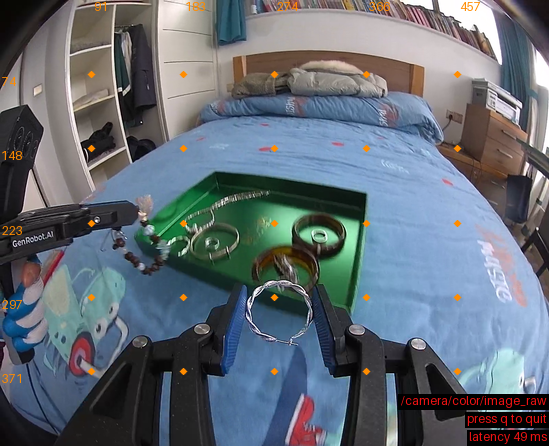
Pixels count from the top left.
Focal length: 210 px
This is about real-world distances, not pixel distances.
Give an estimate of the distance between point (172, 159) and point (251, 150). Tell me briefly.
Straight-line distance, point (172, 159) to point (251, 150): 269 mm.
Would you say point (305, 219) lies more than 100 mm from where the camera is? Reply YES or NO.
YES
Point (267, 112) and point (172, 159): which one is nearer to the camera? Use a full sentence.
Weighing point (267, 112) against point (172, 159) for camera distance, the nearer is point (172, 159).
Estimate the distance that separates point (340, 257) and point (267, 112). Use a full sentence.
Between point (340, 257) and point (267, 112), the distance is 1186 mm.
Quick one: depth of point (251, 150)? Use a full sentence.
Point (251, 150) is at a depth of 602 mm.
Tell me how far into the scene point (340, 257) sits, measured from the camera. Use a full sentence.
The estimated depth of point (340, 257) from the camera is 260 mm.
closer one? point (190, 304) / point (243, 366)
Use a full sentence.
Between point (190, 304) and point (243, 366), the one that comes first in depth is point (243, 366).
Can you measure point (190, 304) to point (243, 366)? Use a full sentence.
From point (190, 304) to point (243, 366) it is 94 mm.
